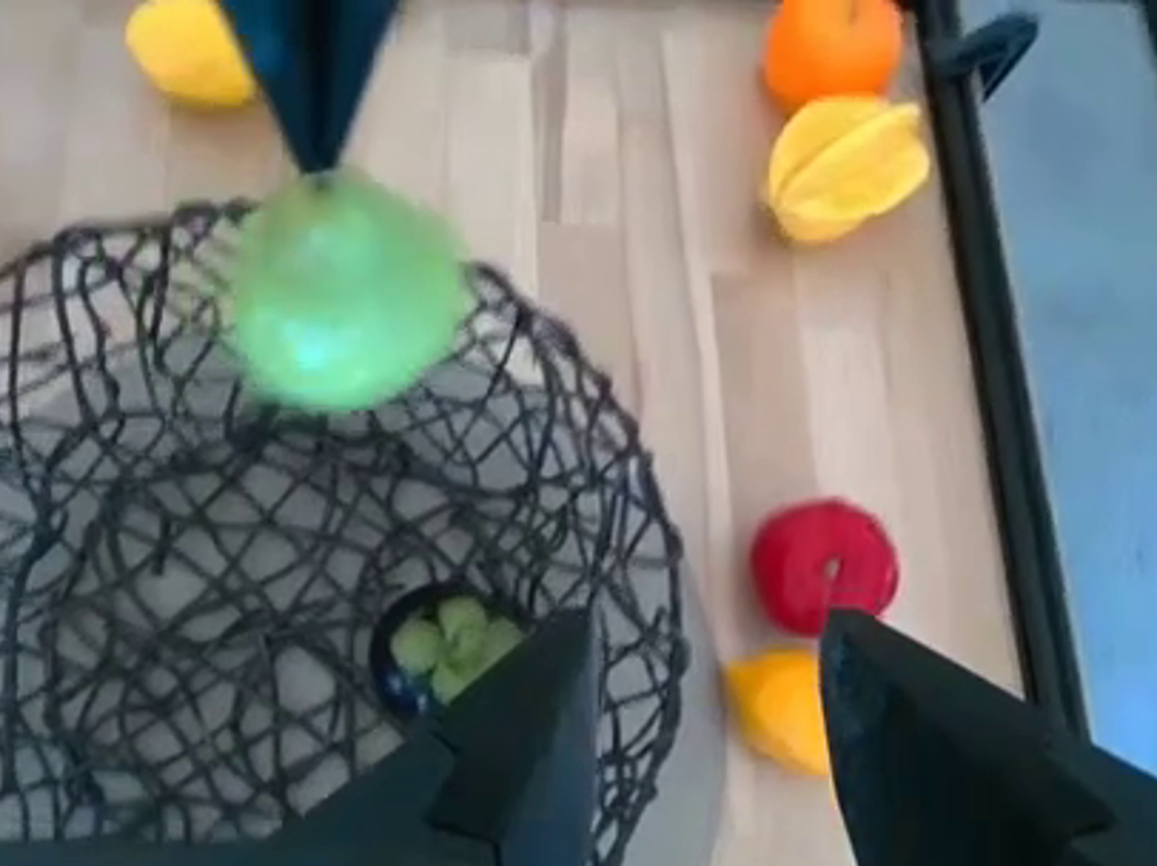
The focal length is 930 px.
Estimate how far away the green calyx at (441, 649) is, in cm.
36.8
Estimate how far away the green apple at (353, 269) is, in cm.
28.0
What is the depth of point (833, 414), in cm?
50.0
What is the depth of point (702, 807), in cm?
43.1
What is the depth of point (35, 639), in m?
0.40
